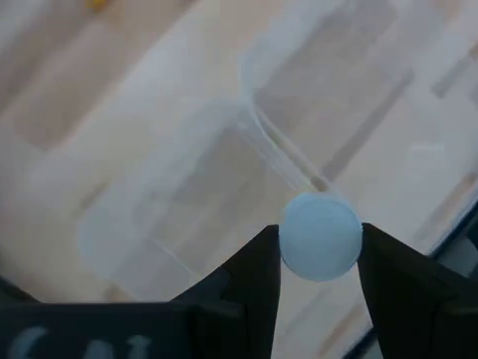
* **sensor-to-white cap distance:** 0.10 m.
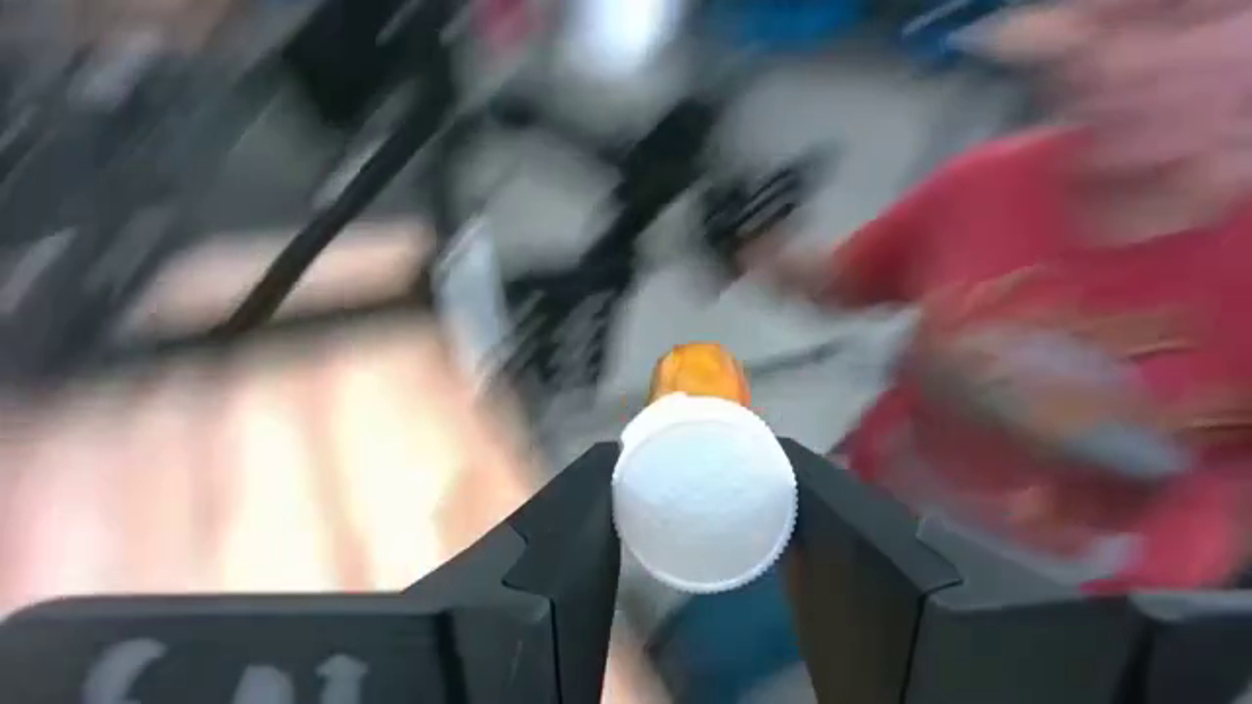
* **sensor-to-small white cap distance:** 0.08 m.
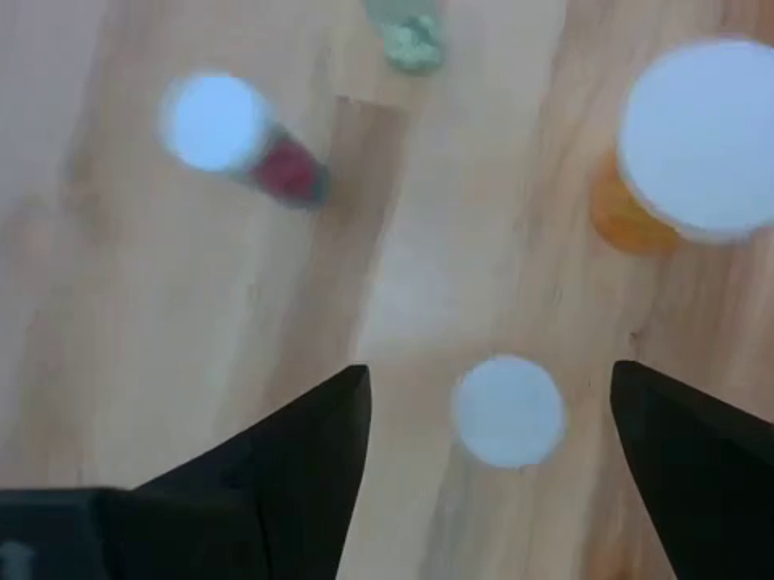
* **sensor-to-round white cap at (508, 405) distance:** 0.13 m.
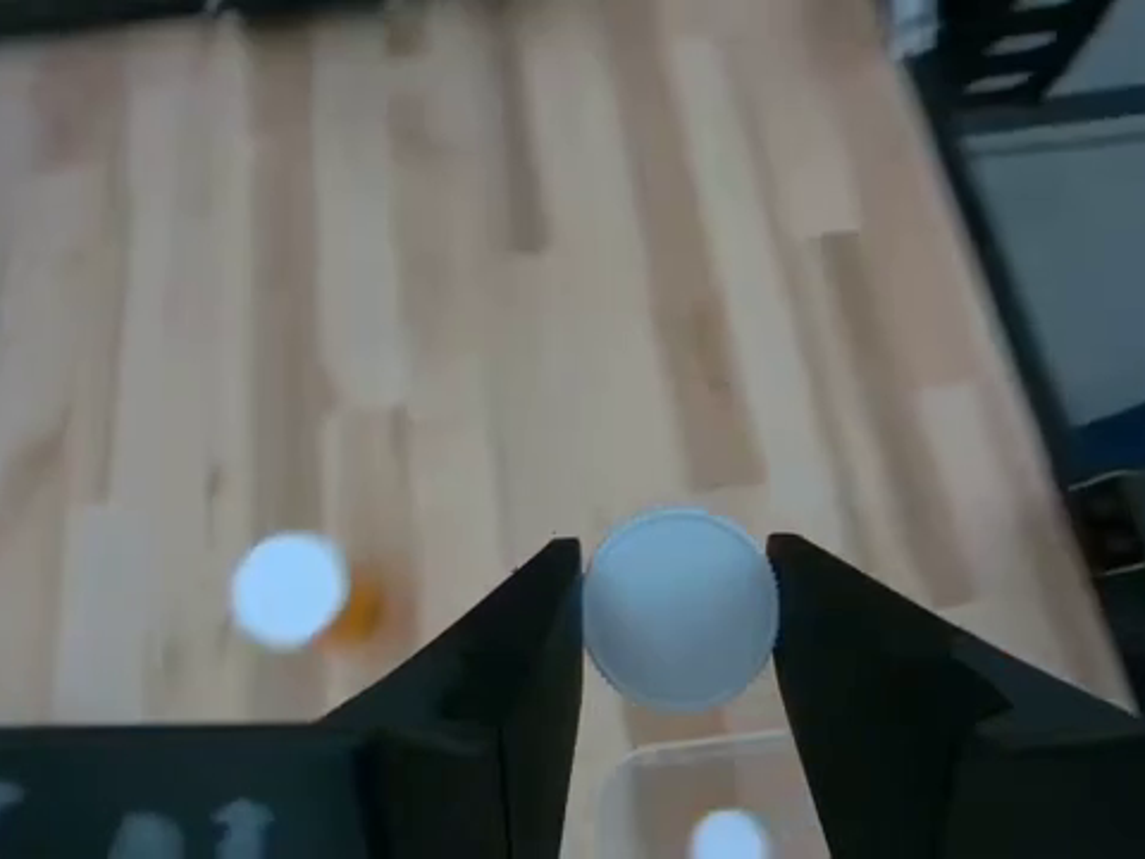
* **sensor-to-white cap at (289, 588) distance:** 0.31 m.
